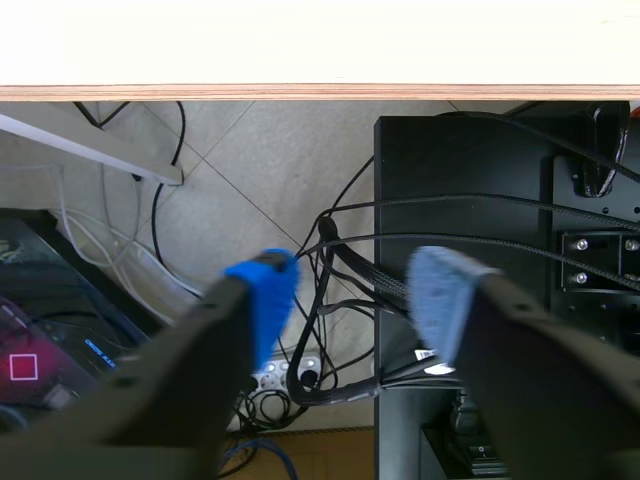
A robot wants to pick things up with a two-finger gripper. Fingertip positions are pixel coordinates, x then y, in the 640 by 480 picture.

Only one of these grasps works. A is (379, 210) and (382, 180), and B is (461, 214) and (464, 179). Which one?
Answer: B

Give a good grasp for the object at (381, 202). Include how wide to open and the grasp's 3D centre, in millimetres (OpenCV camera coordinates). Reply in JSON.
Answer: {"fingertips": [[463, 213], [465, 180]], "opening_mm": 26, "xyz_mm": [112, -40, 310]}

